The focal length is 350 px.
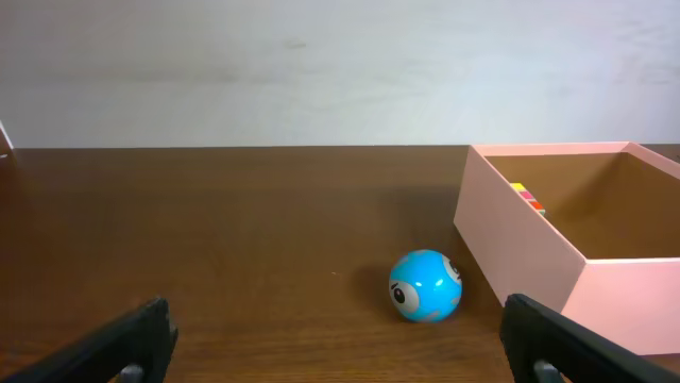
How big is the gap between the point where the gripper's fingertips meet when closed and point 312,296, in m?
0.232

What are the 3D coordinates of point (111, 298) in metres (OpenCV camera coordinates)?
(-0.210, 0.097, 0.312)

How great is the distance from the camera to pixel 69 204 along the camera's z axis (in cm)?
44.5

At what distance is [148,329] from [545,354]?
0.305 feet

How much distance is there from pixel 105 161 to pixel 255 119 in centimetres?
25.1

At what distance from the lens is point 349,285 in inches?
12.99

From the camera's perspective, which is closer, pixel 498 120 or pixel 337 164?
pixel 337 164

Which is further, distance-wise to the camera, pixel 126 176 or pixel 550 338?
pixel 126 176

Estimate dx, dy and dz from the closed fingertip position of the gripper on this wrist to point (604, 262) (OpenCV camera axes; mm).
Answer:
(166, 10, 119)

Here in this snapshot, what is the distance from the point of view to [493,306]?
0.310m

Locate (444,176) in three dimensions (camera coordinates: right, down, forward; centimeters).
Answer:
(15.8, -2.5, 52.7)

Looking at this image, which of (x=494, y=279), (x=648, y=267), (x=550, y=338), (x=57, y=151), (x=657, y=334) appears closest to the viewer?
(x=550, y=338)

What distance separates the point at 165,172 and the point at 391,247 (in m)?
0.366

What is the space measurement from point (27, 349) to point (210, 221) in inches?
7.67

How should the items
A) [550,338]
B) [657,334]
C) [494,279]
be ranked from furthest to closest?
[494,279] → [657,334] → [550,338]

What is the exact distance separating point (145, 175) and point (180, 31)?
8.86 inches

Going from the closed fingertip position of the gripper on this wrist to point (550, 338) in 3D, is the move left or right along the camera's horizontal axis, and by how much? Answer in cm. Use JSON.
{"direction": "right", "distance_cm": 4.7}

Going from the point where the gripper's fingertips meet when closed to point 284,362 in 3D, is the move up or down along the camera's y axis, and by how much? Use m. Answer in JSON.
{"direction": "down", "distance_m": 0.095}

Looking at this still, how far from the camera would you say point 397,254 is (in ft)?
1.211

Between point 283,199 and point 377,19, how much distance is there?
311 mm

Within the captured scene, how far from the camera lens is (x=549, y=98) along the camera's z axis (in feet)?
1.973

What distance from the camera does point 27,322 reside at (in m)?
0.288

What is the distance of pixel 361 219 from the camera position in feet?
1.397

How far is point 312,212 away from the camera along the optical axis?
0.439 m

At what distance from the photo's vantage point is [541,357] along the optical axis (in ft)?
0.259

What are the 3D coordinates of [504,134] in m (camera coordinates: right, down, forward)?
(0.299, -0.106, 0.632)

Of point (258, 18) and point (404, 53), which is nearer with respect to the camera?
point (258, 18)
